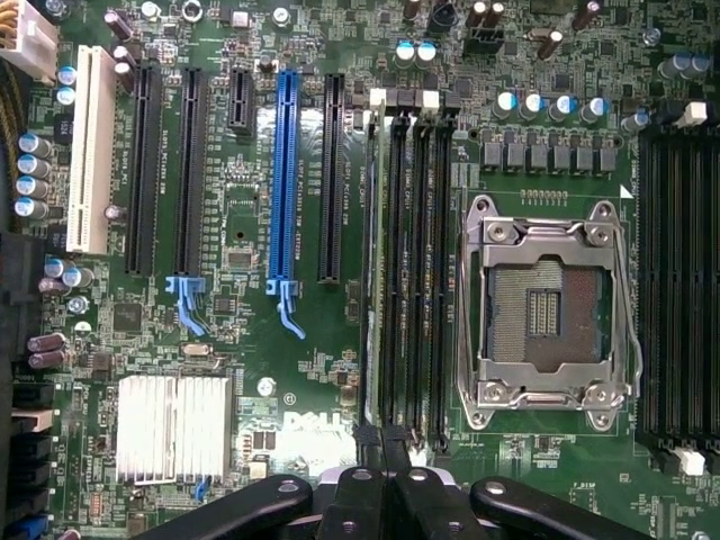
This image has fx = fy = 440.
From where the picture was taken, the surface at (x=475, y=34) is about 19.4 centimeters away.
distance from the surface at (x=96, y=24) to the surface at (x=290, y=376) is roughly 18.0 centimeters
The distance from the camera to the surface at (x=552, y=359) comes out to 19.5 centimeters.
The surface at (x=707, y=406) is at a depth of 19.7 centimeters.
The estimated depth of the surface at (x=686, y=367) from the camera is 19.7 centimeters.
A string stretched from the surface at (x=552, y=359) to the surface at (x=707, y=406) would measure 7.4 centimeters.
